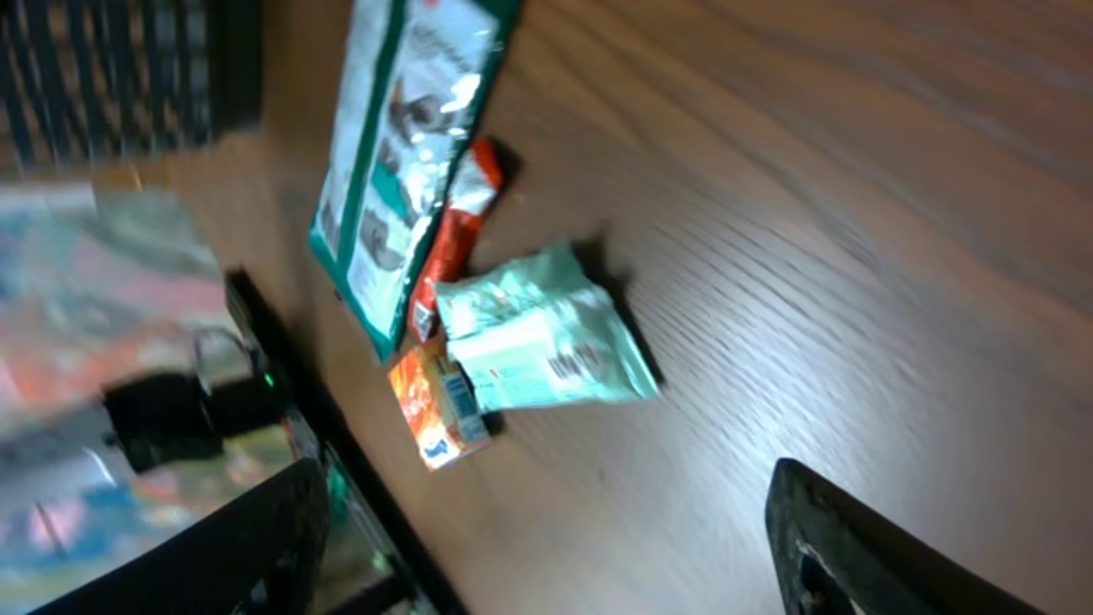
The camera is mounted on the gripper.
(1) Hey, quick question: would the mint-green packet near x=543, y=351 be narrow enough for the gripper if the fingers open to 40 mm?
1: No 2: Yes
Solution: 1
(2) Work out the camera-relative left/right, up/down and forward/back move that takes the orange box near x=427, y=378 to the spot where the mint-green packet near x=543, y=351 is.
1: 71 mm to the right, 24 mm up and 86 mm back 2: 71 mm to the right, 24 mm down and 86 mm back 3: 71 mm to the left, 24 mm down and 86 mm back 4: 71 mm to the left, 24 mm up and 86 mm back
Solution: 1
